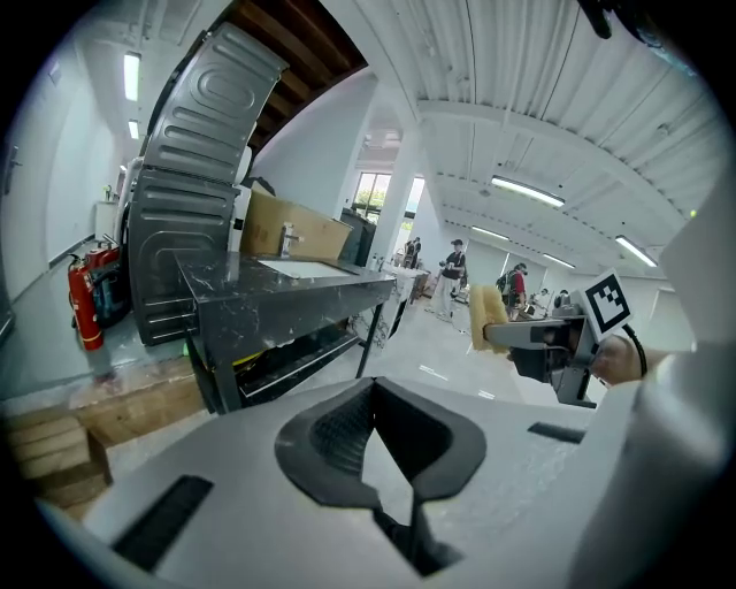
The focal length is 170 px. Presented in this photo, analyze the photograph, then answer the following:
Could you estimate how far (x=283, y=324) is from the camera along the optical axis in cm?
42.6

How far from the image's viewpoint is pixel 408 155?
6.126 ft

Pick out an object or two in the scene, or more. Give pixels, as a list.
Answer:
- grey ribbed sheet-metal panel (190, 207)

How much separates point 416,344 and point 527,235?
16.636 ft

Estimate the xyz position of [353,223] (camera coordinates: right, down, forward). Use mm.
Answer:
(-174, -786, 1855)

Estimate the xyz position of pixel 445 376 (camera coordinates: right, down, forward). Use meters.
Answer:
(0.830, 0.901, 1.697)

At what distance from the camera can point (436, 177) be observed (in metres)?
3.330

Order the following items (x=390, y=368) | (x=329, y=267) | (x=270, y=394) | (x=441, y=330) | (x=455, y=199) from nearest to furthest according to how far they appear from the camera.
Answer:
(x=270, y=394) < (x=329, y=267) < (x=390, y=368) < (x=441, y=330) < (x=455, y=199)

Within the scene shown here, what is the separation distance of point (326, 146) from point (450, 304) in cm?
394.6

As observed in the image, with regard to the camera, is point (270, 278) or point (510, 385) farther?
point (510, 385)

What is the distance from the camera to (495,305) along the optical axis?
0.199 meters

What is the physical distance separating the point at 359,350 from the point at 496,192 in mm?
4076

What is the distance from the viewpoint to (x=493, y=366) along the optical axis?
7.078ft

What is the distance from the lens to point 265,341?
1.290 ft

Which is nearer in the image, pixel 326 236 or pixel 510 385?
pixel 326 236

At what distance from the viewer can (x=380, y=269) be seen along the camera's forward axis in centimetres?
187.4

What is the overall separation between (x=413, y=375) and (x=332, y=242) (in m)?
1.429

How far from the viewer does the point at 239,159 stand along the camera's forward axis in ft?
2.123
